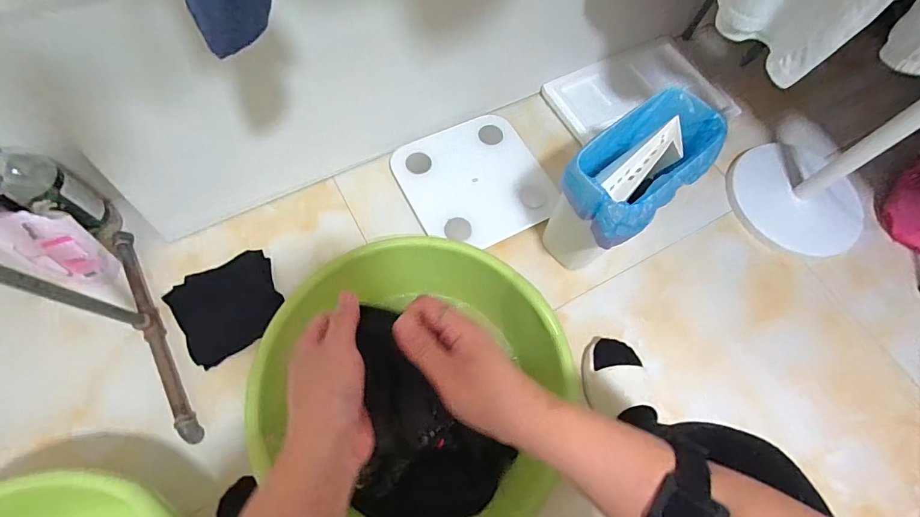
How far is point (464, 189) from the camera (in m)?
0.907
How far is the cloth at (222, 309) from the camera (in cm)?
76.9
